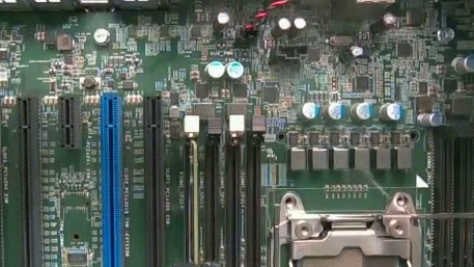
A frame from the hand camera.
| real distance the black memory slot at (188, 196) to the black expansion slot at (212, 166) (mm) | 19 |
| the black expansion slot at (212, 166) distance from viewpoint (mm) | 200 |
